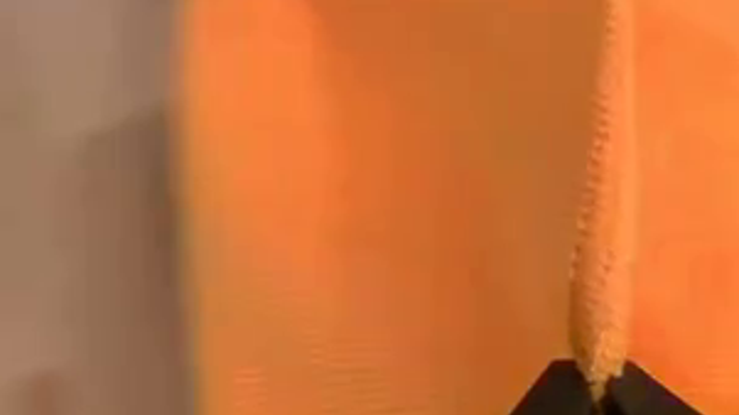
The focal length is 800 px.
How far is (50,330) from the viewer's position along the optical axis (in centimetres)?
24.9

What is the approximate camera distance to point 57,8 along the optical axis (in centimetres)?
28.5

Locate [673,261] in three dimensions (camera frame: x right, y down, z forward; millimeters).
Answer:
(73, 13, 181)

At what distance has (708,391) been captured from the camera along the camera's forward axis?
0.170 meters

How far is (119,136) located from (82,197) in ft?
0.070

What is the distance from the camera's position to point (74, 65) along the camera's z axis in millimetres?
275

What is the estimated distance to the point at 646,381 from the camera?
0.091 metres

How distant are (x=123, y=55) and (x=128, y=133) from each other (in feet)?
0.089

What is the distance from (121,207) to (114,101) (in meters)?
0.035

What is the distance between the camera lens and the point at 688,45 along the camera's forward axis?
19.5 centimetres

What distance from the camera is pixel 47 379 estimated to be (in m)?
0.244

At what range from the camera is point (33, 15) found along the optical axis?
288mm

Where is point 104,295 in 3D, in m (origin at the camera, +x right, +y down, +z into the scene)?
(-0.074, 0.026, 0.245)

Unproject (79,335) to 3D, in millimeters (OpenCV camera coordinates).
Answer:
(-81, 37, 244)

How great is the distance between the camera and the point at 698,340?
6.82 inches

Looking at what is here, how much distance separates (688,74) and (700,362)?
73 millimetres
